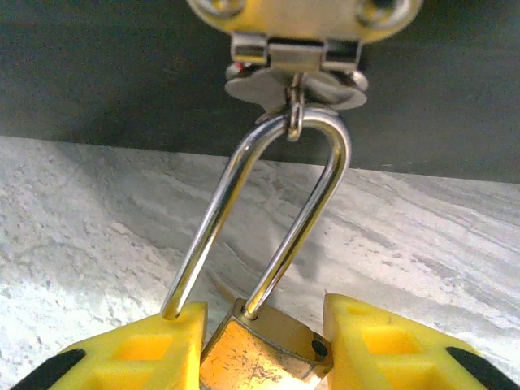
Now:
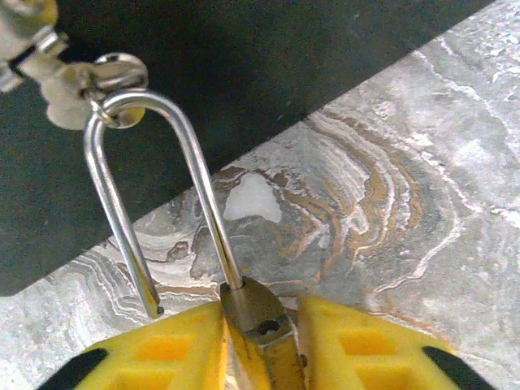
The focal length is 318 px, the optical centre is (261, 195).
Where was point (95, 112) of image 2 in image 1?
moved
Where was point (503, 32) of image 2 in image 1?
out of view
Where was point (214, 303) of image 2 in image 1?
on the gripper
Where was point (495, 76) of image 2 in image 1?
out of view
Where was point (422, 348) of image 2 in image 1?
on the gripper
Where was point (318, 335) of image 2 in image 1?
on the gripper
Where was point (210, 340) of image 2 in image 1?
on the gripper
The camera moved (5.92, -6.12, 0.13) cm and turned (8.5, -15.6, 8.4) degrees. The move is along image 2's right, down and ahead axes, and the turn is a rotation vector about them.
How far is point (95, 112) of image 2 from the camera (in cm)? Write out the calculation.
In image 1: it moved, so can't triangulate
Estimated depth ~ 6.8 cm
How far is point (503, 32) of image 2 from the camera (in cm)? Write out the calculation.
In image 1: out of view, so can't triangulate
Estimated depth ~ 9.7 cm
